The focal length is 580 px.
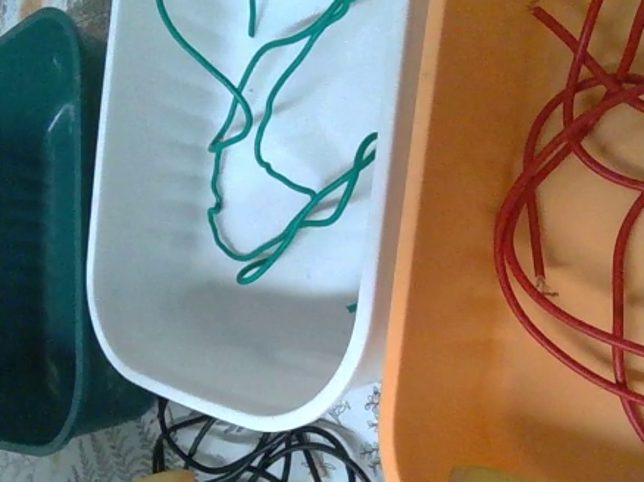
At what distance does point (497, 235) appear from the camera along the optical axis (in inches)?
7.85

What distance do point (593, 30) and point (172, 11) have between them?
0.196m

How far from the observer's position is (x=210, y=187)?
1.029 feet

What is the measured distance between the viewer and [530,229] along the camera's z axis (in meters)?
0.205

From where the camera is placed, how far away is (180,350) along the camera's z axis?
27.0 centimetres

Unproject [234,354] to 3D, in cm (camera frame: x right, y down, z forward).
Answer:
(-4.3, 5.6, 27.8)

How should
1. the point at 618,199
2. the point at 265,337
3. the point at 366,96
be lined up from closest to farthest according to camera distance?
the point at 618,199 → the point at 366,96 → the point at 265,337

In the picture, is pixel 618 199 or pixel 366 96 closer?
pixel 618 199

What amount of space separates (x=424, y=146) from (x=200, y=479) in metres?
0.233

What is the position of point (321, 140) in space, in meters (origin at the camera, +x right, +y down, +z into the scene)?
(-0.001, -0.047, 0.273)

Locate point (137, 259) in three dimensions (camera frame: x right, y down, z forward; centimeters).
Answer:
(-9.3, 0.9, 28.6)

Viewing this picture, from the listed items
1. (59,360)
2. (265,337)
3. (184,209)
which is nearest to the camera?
(265,337)

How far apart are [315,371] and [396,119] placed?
132mm

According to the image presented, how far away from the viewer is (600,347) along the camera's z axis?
0.189 m

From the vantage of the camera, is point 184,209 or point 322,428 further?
point 184,209

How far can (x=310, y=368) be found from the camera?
262 millimetres

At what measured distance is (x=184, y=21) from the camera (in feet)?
0.979

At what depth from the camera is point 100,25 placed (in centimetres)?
40.6

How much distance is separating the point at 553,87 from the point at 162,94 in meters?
0.185

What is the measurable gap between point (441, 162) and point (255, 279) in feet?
0.437

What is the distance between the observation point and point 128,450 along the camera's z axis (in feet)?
1.149

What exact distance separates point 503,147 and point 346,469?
15.3 centimetres

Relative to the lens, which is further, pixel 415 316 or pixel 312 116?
pixel 312 116
